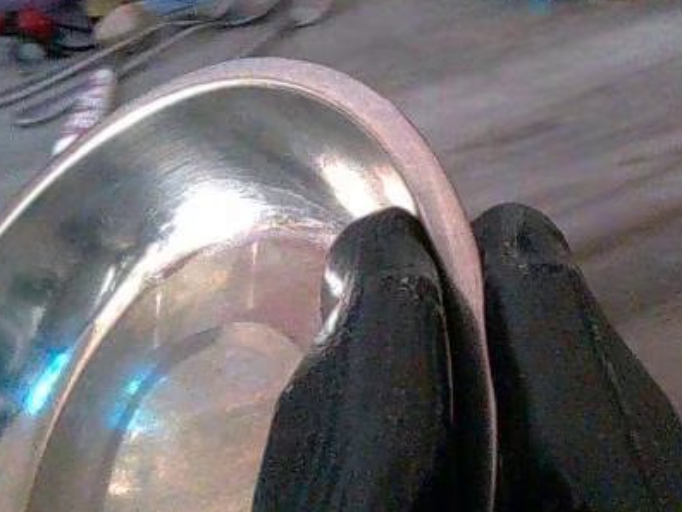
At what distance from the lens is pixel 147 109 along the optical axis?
156 millimetres

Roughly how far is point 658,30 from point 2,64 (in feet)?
1.224

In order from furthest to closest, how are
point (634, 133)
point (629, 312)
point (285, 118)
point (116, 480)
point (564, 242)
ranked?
point (634, 133)
point (629, 312)
point (116, 480)
point (285, 118)
point (564, 242)

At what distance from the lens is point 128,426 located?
0.570 ft

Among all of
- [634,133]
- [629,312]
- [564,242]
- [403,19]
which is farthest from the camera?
[403,19]

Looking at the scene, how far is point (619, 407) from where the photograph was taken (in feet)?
0.207

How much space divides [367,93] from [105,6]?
1.202 feet

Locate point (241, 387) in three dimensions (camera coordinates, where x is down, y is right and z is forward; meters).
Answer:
(0.028, -0.021, 0.156)

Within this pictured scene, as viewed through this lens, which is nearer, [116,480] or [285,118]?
[285,118]

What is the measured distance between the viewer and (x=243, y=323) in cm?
16.5

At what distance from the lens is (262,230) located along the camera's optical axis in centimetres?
16.7

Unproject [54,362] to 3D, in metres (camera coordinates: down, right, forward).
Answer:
(0.026, -0.072, 0.184)

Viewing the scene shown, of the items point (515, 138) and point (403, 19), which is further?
point (403, 19)

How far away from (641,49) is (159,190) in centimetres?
28.4

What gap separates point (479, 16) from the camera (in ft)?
1.314

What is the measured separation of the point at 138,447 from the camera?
0.170 m

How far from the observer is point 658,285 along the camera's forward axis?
22.3 cm

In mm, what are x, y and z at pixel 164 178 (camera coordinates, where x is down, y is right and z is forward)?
(-19, -42, 169)

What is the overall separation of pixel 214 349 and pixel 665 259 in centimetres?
15.5

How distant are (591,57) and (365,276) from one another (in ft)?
1.032

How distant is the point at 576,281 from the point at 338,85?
0.060 m

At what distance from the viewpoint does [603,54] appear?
0.349m

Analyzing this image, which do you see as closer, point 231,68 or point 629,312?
point 231,68
